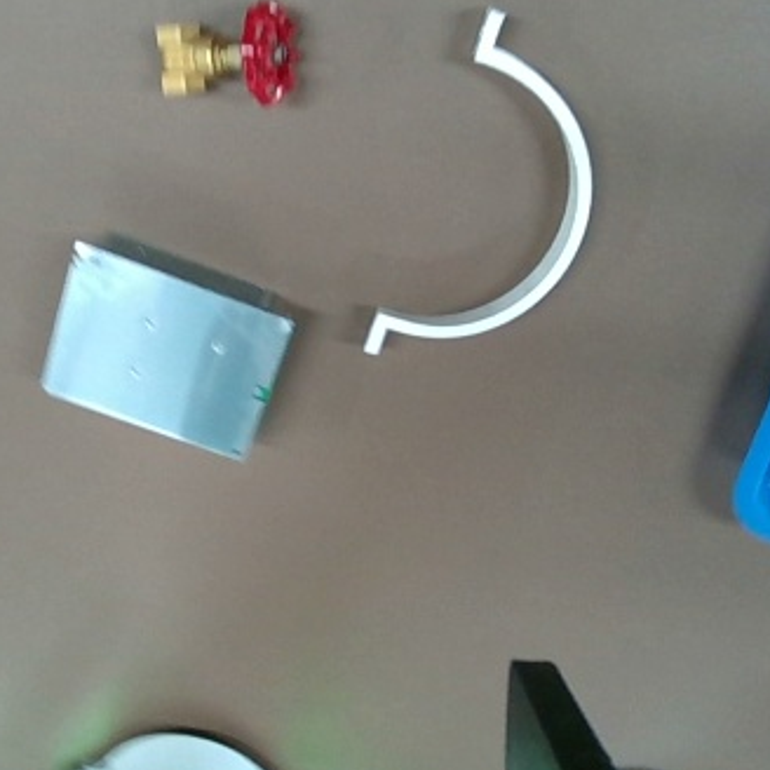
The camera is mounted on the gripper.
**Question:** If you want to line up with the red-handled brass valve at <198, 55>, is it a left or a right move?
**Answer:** Easy: left.

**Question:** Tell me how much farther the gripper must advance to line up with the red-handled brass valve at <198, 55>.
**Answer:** 13.1 in from the fingertips.

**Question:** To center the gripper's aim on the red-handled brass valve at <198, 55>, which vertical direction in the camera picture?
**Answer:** Up, in its own frame.

